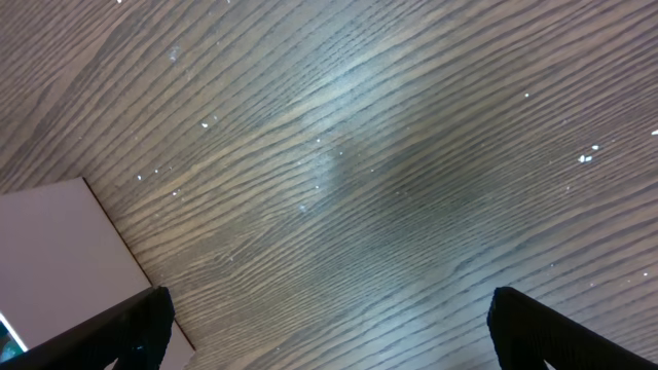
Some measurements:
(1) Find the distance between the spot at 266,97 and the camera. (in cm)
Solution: approx. 24.4 cm
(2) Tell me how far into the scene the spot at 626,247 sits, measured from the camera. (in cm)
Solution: approx. 22.6 cm
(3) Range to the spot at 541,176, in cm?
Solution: approx. 22.5 cm
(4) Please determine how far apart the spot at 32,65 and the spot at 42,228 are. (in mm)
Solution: approx. 138 mm
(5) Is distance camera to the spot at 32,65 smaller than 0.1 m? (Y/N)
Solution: N
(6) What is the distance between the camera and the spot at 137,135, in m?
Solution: approx. 0.268 m
